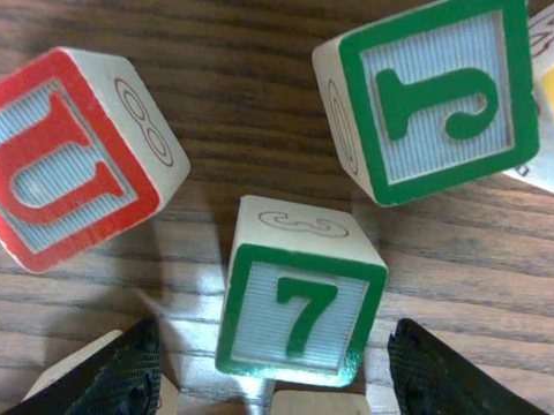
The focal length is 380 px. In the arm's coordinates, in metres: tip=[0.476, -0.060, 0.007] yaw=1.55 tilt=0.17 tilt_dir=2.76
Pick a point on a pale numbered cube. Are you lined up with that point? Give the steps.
Pale numbered cube: at (307, 265)
Spot straight below the gripper: (269, 340)
Offset right in the image: about 0.005 m
Offset up in the image: about 0.029 m
Image right, in the arm's axes = (cos(yaw), sin(yaw)) = (cos(1.55), sin(1.55)) = (0.021, 1.000)
Image up, in the arm's axes = (-sin(yaw), cos(yaw)) = (-1.000, 0.021)
Move = offset right * image right + offset up * image up = 0.005 * (0.021, 1.000) + 0.029 * (-1.000, 0.021) = (-0.029, 0.006) m
New position = tip + move = (0.476, -0.060) + (-0.029, 0.006) = (0.447, -0.054) m
Length of the move = sqrt((-0.029)^2 + 0.006^2) = 0.030 m
Lined up (within 0.02 m)? 0.030 >= 0.02, so no
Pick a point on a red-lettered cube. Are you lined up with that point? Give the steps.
Red-lettered cube: at (55, 151)
Spot straight below the gripper: (269, 340)
Offset right in the image: about -0.037 m
Offset up in the image: about 0.050 m
Image right, in the arm's axes = (cos(yaw), sin(yaw)) = (cos(1.55), sin(1.55)) = (0.021, 1.000)
Image up, in the arm's axes = (-sin(yaw), cos(yaw)) = (-1.000, 0.021)
Move = offset right * image right + offset up * image up = -0.037 * (0.021, 1.000) + 0.050 * (-1.000, 0.021) = (-0.051, -0.036) m
New position = tip + move = (0.476, -0.060) + (-0.051, -0.036) = (0.425, -0.096) m
Length of the move = sqrt((-0.051)^2 + (-0.036)^2) = 0.062 m
Lined up (within 0.02 m)? 0.062 >= 0.02, so no
